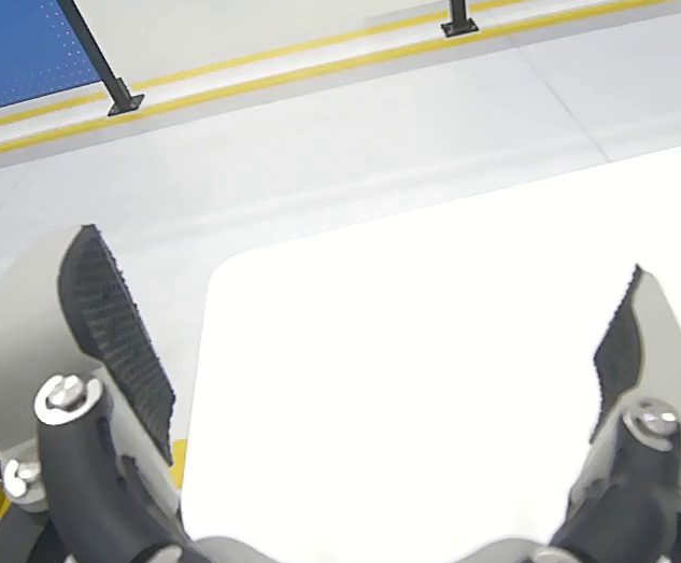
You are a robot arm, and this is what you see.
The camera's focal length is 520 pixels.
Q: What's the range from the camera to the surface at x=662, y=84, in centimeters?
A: 152.7 cm
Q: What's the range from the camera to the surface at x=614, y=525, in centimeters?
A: 6.8 cm
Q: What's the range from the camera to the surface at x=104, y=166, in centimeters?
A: 199.3 cm
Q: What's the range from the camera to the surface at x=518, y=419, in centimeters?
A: 28.5 cm
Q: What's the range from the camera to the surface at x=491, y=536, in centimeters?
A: 24.9 cm
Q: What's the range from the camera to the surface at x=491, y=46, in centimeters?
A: 191.1 cm
